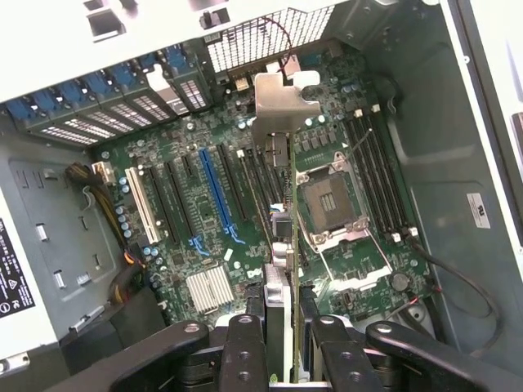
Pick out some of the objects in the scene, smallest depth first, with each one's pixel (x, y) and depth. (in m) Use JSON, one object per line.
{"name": "black cable bundle", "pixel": [79, 174], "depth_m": 0.291}
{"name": "silver heatsink", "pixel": [211, 289], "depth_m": 0.360}
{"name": "black cable bundle", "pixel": [404, 314], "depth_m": 0.385}
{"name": "black cable bundle", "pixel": [438, 327], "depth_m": 0.388}

